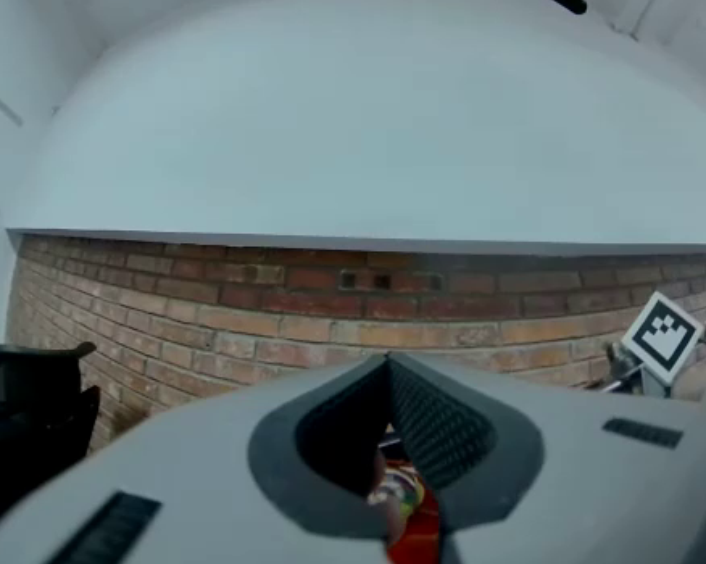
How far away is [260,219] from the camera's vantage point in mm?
450

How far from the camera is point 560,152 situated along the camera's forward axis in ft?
1.229

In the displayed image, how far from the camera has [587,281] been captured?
18.13 inches

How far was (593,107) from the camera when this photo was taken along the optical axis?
0.371 metres

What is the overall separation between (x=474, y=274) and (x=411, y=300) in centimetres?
15.8

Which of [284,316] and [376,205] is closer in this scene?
[376,205]

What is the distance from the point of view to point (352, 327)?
53.8 cm

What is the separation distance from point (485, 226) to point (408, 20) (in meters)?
0.771

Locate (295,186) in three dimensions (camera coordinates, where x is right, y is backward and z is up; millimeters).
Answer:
(-116, -449, 183)

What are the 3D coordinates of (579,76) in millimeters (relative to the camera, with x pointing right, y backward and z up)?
(704, -389, 616)

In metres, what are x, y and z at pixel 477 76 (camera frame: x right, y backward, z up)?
(0.312, -0.430, 0.519)

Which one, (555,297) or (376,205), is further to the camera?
(555,297)

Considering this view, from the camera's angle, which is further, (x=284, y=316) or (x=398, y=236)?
(x=284, y=316)

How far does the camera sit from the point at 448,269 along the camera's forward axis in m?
0.526

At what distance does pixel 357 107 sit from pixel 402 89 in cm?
12.3

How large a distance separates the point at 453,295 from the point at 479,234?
0.173m

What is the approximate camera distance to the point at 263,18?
596 millimetres

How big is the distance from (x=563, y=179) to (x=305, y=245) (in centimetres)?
56.7

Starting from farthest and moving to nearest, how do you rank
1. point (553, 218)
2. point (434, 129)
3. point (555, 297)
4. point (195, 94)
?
point (195, 94) → point (555, 297) → point (434, 129) → point (553, 218)

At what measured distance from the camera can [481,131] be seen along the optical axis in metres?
0.408

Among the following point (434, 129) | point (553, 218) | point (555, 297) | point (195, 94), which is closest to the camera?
point (553, 218)

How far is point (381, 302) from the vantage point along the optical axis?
53.8 centimetres

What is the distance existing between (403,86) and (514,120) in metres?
0.280
